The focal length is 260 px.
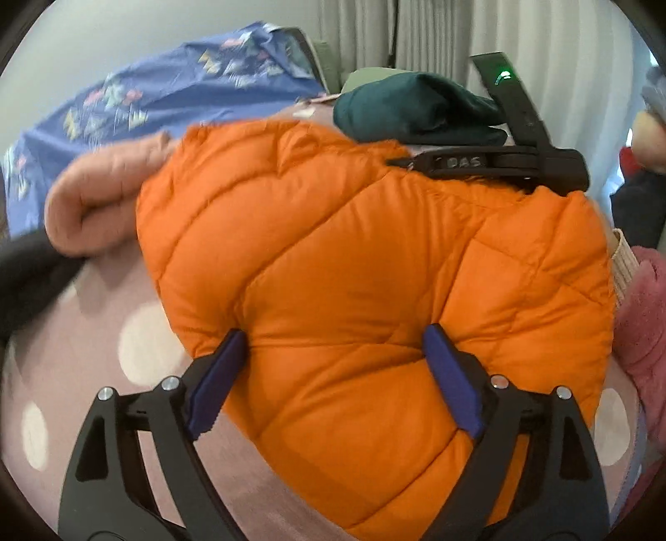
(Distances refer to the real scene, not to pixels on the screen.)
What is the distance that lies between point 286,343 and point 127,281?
19.0 cm

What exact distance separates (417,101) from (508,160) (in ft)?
0.752

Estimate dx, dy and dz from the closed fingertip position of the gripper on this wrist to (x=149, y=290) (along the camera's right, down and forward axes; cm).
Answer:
(-15.5, -1.3, 4.5)

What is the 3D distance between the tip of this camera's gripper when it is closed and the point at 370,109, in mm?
381

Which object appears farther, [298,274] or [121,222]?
[121,222]

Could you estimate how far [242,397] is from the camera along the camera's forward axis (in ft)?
0.323

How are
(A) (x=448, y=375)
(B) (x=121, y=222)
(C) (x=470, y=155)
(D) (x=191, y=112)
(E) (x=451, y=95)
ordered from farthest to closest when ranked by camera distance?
(D) (x=191, y=112), (E) (x=451, y=95), (B) (x=121, y=222), (C) (x=470, y=155), (A) (x=448, y=375)

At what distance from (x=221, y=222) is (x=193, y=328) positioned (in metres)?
0.054

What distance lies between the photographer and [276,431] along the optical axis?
0.088 meters

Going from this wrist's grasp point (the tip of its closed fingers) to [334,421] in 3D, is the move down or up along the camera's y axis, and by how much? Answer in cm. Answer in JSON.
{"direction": "down", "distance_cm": 2.3}

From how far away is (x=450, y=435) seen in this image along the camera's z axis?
70 mm

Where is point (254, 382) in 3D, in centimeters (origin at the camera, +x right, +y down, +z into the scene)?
(-3.4, 5.1, 9.9)

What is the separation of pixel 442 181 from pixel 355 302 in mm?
103

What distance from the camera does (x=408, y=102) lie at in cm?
29.8

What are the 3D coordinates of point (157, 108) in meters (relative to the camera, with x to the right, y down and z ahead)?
(-0.635, -0.565, 0.634)

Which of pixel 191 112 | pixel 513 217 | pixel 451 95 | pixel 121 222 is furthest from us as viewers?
pixel 191 112

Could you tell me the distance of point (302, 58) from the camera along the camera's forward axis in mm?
888

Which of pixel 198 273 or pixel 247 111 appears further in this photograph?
pixel 247 111

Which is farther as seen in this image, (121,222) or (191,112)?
(191,112)

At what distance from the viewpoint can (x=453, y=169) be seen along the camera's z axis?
147 millimetres

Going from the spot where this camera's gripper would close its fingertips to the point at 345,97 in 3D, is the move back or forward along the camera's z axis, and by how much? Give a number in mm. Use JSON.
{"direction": "forward", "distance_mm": 314}

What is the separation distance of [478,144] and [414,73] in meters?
0.156

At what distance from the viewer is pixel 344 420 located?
0.268 feet

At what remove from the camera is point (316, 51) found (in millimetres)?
929

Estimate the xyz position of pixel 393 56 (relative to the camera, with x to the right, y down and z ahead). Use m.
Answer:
(0.295, -0.999, 0.899)

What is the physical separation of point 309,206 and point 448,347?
85 mm

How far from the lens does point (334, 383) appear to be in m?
0.090
